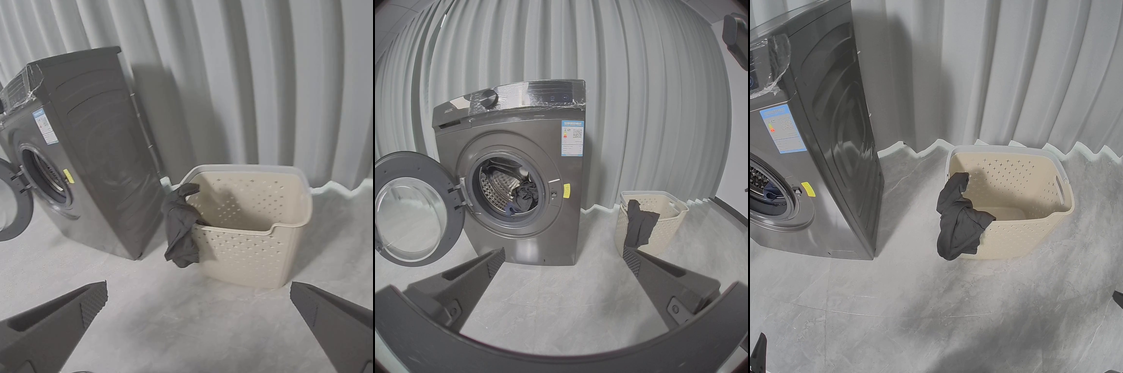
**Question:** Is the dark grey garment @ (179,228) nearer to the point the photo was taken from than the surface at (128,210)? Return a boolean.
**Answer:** True

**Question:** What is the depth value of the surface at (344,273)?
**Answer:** 55.9 cm

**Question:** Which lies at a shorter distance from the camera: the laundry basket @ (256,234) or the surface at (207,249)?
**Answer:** The laundry basket @ (256,234)

